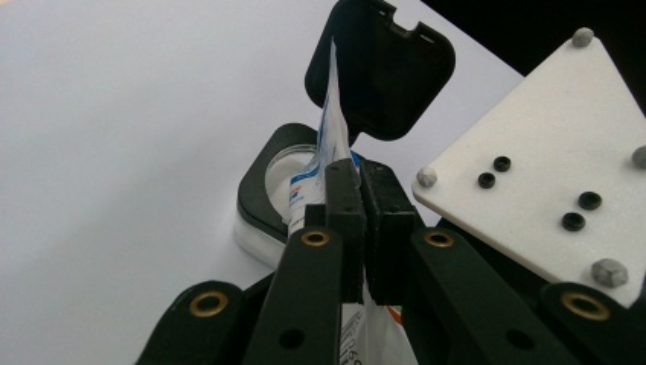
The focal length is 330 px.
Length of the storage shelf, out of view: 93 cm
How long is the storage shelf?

93 cm

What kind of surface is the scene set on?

Plain white surface

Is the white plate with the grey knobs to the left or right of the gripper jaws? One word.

Right

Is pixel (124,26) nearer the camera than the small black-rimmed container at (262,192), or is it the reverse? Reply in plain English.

Depth-wise, of pixel (124,26) and the small black-rimmed container at (262,192), the nearer is the small black-rimmed container at (262,192).

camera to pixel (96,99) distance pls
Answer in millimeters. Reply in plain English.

Pixel (96,99) has a depth from the camera of 271 millimetres.

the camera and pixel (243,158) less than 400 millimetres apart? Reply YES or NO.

YES

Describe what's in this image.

A black gripper holds a printed plastic packet or tube over a small container with its black lid open, with a white plate with black holes or grommets off to the right.

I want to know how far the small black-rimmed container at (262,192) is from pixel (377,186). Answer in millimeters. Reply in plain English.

The distance separating the small black-rimmed container at (262,192) and pixel (377,186) is roughly 105 millimetres.

